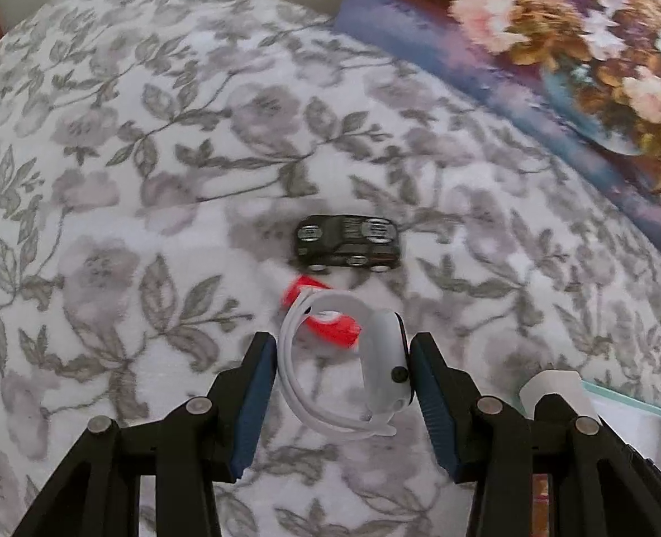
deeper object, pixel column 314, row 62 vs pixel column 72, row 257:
Pixel column 314, row 62.
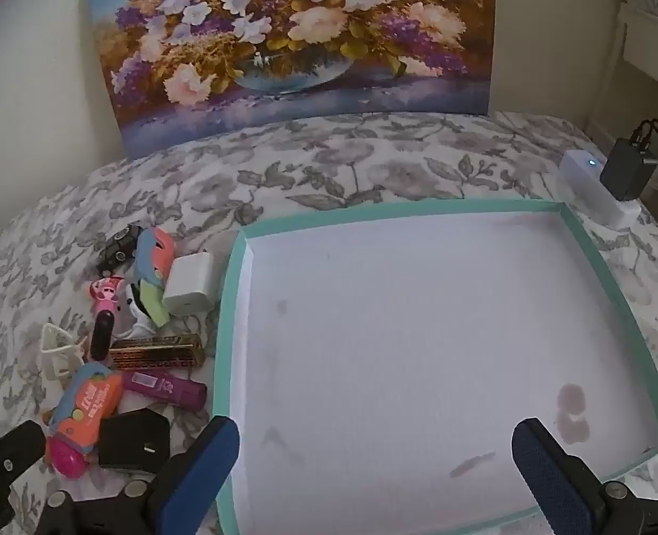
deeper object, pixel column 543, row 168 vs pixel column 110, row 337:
Pixel column 543, row 168.
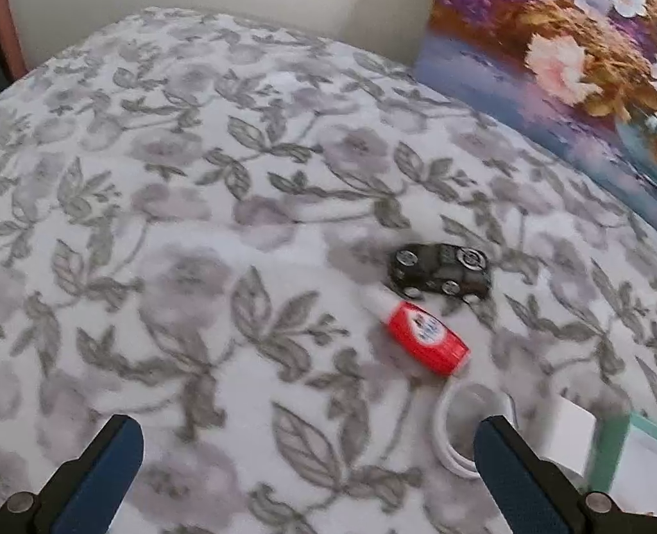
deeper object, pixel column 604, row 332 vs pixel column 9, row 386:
Pixel column 604, row 332.
